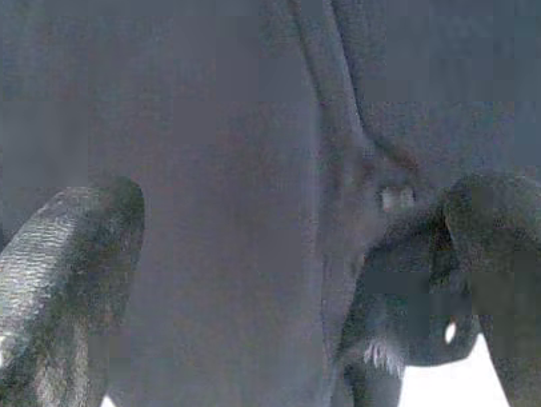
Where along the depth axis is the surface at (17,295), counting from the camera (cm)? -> Estimated at 6.2 centimetres.
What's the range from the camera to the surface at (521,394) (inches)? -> Roughly 3.1 inches from the viewpoint.
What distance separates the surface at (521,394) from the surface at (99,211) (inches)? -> Straight line: 2.6 inches.
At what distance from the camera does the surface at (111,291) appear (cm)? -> Roughly 7.6 centimetres from the viewpoint.
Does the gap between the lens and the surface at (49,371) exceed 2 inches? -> Yes
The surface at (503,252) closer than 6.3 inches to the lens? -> Yes
